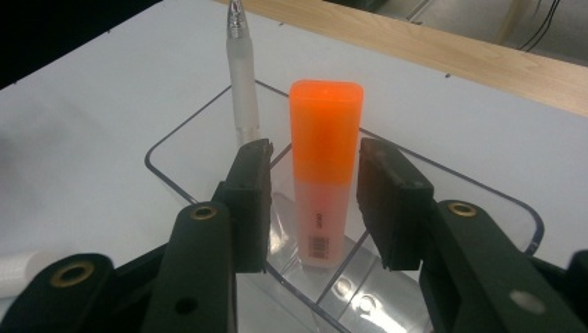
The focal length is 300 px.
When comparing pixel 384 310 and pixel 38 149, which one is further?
pixel 38 149

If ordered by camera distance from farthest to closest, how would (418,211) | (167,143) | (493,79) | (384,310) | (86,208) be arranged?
1. (493,79)
2. (167,143)
3. (86,208)
4. (384,310)
5. (418,211)

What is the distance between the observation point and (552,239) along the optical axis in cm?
18.3

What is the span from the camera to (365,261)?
0.185 meters

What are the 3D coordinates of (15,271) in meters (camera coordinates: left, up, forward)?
(0.167, -0.063, 0.181)

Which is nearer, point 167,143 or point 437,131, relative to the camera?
point 437,131

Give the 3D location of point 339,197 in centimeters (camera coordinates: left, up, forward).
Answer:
(-1.9, -1.3, 12.9)

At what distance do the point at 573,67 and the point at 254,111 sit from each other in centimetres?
34.5

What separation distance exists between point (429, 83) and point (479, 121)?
57 mm

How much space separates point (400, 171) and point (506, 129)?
210 mm

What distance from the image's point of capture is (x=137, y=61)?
1.150 ft

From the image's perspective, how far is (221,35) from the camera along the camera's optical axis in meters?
0.366

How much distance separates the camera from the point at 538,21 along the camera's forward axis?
1.388 m

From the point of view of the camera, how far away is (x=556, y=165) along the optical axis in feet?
0.696

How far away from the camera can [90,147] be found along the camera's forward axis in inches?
10.71

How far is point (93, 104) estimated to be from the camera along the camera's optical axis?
0.310 m

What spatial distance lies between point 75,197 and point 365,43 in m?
0.332

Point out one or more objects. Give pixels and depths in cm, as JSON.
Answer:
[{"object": "pen", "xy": [243, 77], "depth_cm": 13.2}]
